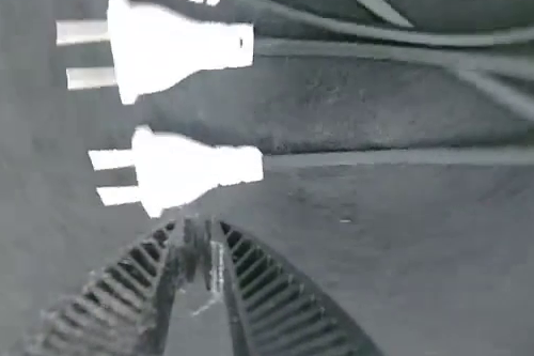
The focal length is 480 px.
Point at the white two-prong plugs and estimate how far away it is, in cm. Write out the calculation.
Location: (185, 170)
Edge pixels: (165, 132), (190, 202)
Apparent size = √((190 - 165)² + (202 - 132)²) = 74 px
Physical size ≈ 2.6 cm
Depth = focal length × physical size / apparent size = 480 × 2.6 / 74 = 16.9 cm
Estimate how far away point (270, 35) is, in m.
0.137
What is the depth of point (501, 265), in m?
0.186
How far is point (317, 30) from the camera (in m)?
0.136
